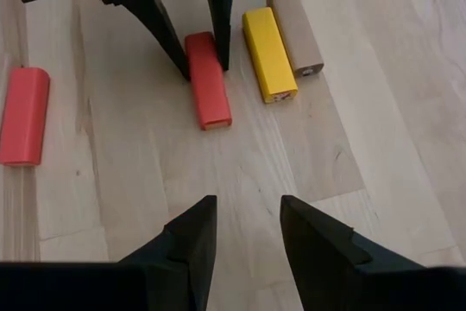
side-to-side offset of the red block @ (x=21, y=141) from fingertips
0.158 m to the left, roughly.
Give the straight-line distance between the yellow block @ (x=268, y=54) and the tool tip.
My estimate: 0.142 m.
How far forward along the gripper's axis does the red block @ (x=21, y=141) sit relative to the gripper's fingertips?
Roughly 0.095 m.
